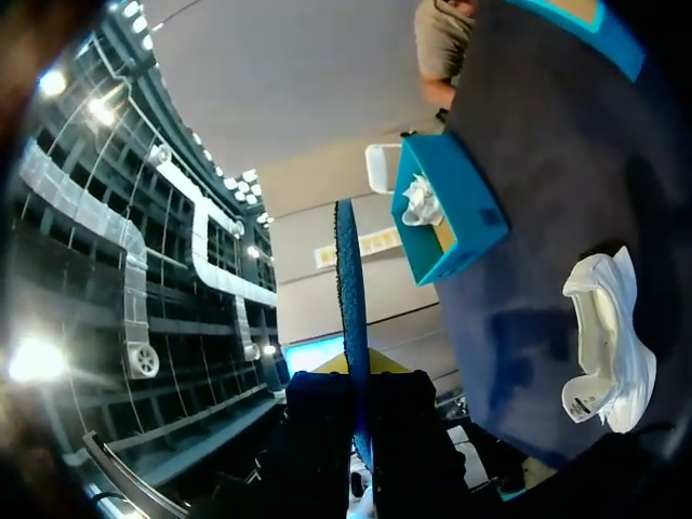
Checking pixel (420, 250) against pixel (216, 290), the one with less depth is pixel (420, 250).
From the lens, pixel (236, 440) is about twelve feet away.
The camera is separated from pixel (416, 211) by two feet.
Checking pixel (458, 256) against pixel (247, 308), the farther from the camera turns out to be pixel (247, 308).
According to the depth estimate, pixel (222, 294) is nineteen feet from the camera.
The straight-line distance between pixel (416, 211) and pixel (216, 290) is twenty-two feet.
